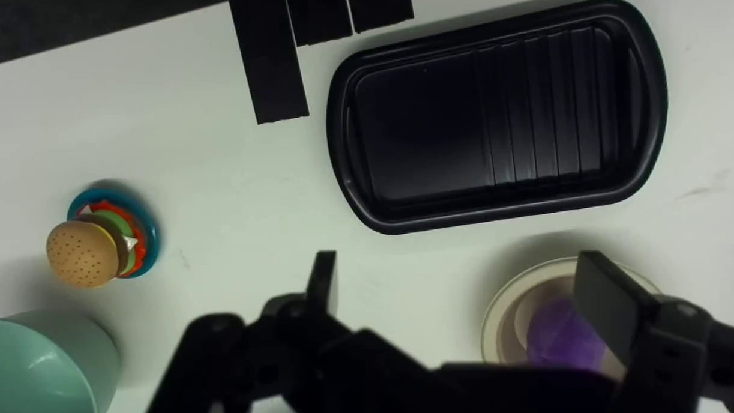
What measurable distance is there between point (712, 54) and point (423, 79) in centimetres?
22.0

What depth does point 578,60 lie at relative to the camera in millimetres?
352

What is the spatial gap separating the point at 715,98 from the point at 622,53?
8.4 centimetres

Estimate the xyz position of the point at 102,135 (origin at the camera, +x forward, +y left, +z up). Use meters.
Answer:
(0.431, 0.257, 0.069)

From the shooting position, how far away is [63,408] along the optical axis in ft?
1.566

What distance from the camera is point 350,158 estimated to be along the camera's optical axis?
38.3cm

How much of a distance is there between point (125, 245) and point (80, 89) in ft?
0.510

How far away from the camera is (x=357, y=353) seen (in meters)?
0.091

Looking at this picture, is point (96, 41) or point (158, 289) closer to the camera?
point (96, 41)

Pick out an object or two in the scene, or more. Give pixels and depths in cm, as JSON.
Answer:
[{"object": "cream plate", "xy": [507, 322], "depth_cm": 40.0}, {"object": "purple plush toy", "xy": [561, 336], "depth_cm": 35.0}]

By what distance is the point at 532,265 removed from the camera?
1.325 feet

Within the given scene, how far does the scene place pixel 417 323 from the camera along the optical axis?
43.6 centimetres

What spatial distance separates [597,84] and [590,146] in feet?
0.164

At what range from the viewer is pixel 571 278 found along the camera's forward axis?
0.385m

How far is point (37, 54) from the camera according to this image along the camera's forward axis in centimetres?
42.0

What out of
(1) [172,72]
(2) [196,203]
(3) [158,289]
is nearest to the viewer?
(1) [172,72]

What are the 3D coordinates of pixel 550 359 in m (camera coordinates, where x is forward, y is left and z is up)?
(0.355, -0.148, -0.124)

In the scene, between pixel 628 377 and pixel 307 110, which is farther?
pixel 307 110
